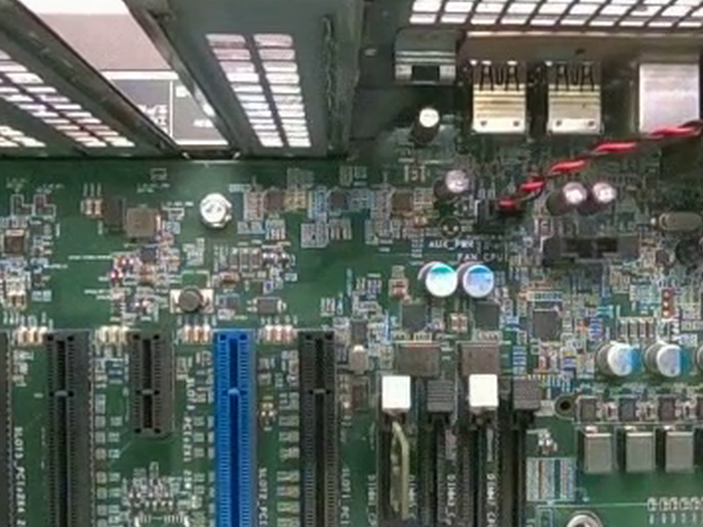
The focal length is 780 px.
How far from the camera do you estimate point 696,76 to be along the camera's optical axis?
6.75 inches

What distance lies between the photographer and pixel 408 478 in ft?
0.628

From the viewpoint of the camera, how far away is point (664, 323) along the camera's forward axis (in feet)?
0.646

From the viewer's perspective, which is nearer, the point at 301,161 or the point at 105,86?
the point at 105,86

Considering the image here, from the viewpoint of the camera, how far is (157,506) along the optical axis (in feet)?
0.634

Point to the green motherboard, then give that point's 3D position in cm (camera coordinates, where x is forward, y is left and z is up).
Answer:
[141,268], at (19.5, 5.2, -0.1)

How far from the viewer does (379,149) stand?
198 millimetres

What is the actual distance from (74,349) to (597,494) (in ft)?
0.446

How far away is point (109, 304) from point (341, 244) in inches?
2.34

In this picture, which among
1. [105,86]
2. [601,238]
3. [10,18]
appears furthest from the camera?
[601,238]

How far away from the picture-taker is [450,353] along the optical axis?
0.195 metres

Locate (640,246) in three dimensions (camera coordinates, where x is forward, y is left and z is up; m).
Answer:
(0.198, -0.074, 0.004)

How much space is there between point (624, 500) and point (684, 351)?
41mm

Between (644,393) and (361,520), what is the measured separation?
3.11 inches

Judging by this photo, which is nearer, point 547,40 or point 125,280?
point 547,40

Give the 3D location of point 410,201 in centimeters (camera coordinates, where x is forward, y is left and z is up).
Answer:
(19.7, -1.5, 1.6)

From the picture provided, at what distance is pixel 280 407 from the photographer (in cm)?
19.5

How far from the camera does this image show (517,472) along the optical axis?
0.192 metres
